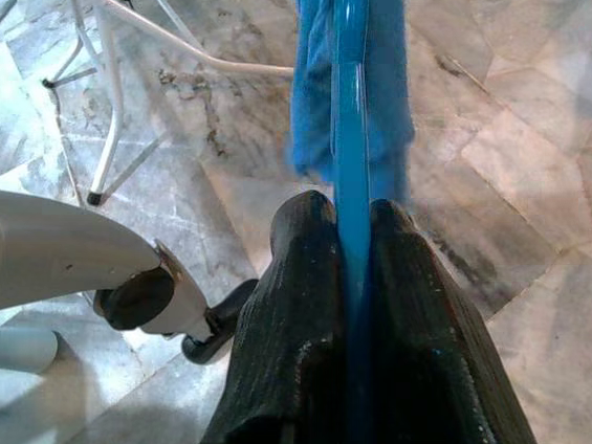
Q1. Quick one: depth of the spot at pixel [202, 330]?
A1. 64.3cm

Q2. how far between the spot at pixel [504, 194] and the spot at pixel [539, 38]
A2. 37.5cm

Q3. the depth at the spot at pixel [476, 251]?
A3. 70.0cm

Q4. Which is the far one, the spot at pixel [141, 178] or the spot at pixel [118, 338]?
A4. The spot at pixel [141, 178]

